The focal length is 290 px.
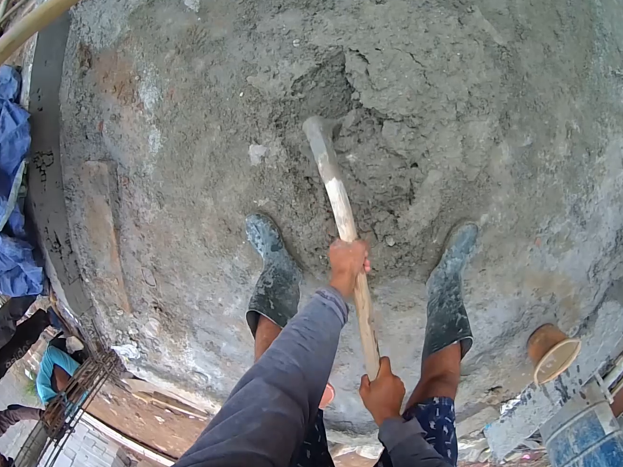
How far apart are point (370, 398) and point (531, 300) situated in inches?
35.78

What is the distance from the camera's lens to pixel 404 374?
1.209 meters

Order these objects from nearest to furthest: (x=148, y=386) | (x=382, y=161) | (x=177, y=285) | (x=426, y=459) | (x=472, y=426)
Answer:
(x=426, y=459) → (x=382, y=161) → (x=177, y=285) → (x=472, y=426) → (x=148, y=386)

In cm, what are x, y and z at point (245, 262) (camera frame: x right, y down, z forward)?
(-24.5, 10.7, 105.7)

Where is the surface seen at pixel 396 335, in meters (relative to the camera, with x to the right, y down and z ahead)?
(0.341, 0.413, 1.096)

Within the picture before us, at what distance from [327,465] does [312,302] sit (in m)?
0.352

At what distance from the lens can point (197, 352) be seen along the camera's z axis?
1.372m

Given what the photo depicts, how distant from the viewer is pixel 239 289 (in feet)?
3.698

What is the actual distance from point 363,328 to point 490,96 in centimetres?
65.8

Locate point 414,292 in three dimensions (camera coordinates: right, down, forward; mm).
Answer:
(374, 214, 998)

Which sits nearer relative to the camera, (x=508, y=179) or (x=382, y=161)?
(x=382, y=161)

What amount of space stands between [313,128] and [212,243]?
60.1 centimetres

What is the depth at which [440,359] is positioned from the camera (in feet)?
2.026

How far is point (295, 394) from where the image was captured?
320 mm

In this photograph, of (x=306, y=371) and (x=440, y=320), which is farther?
(x=440, y=320)

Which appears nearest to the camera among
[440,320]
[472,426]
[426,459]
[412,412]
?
[426,459]

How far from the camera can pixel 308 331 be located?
0.415 metres

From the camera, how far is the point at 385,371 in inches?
20.91

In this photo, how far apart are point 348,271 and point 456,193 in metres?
0.468

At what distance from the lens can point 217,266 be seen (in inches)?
42.59

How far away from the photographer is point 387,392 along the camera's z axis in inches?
19.76

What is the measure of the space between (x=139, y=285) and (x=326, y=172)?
1.099 metres
